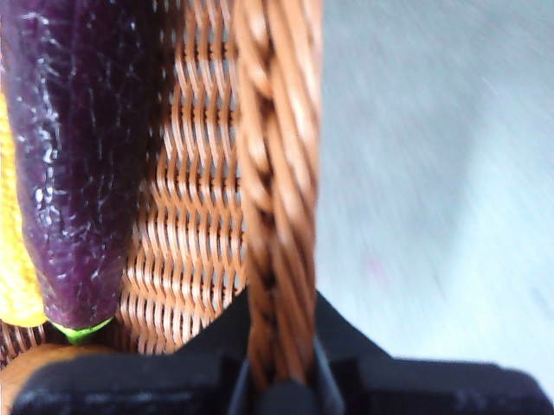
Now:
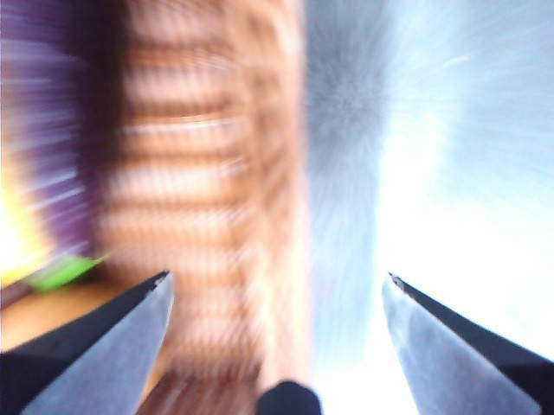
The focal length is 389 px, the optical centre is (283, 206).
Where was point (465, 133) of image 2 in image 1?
[499, 142]
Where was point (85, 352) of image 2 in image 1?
on the gripper
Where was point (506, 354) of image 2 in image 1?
on the gripper
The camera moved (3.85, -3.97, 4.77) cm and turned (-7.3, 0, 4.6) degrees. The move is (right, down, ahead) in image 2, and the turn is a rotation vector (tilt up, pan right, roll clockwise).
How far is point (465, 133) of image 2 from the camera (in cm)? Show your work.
Match in image 1: (499, 142)
Lens distortion: small
Without the rotation = (499, 142) rotated by (7.3, 0, -4.6) degrees = (498, 72)
Shift in y = 72 - 133 = -61 px
Pixels from centre = 72 - 206 = -134 px
Depth = (focal length * move down - pixels from centre * move ahead) / shift = (389 * (-3.97) - (-134) * 4.77) / (-61) = (-1544.33 - (-639.18)) / (-61) = -905.15 / (-61) = 14.8 cm
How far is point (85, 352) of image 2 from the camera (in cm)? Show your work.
Match in image 1: it moves with the camera, so can't triangulate
Estimated depth ≈ 8.0 cm
